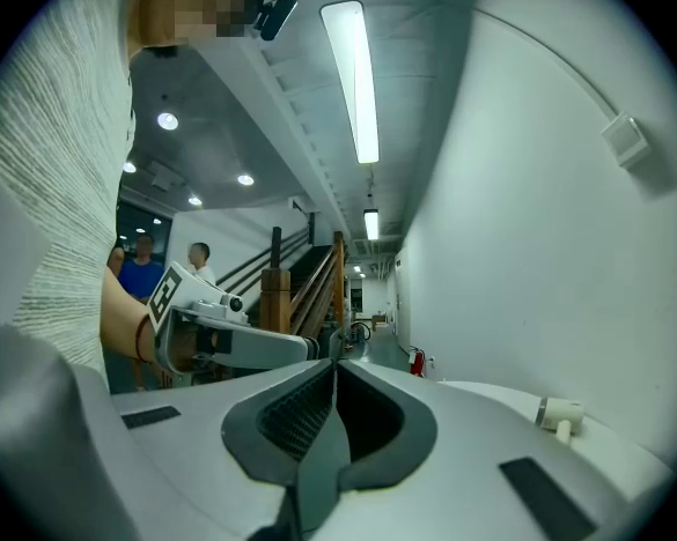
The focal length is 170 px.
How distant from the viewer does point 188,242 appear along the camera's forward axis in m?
1.72

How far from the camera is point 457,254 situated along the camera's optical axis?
102.2 cm

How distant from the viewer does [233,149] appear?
157.2 cm

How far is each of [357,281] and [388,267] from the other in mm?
754

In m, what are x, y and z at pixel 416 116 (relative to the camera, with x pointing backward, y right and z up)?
(-1.142, 0.674, 1.337)

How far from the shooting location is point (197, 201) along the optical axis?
6.187ft

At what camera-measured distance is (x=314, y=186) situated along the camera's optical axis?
71.60 inches

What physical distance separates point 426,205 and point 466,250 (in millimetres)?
913

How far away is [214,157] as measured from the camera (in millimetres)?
1613

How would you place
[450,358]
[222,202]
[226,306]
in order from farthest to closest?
[222,202] → [450,358] → [226,306]

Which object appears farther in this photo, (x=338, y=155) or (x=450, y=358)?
(x=338, y=155)

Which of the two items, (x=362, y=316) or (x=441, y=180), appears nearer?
(x=441, y=180)

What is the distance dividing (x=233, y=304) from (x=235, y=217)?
2.69 m

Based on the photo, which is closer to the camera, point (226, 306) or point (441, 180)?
point (226, 306)

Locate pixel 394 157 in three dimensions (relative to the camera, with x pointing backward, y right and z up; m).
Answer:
(-1.674, 0.612, 1.239)

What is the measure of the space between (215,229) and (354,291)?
2742mm

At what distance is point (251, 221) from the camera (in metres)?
2.56

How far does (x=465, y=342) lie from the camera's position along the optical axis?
0.88m

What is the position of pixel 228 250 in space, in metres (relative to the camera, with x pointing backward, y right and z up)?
(-2.199, -1.539, 0.283)

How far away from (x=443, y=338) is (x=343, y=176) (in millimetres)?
2037

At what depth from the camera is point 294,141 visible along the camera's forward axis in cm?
120.4

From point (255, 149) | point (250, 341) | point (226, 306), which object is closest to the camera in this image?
point (250, 341)

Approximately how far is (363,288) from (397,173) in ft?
7.74
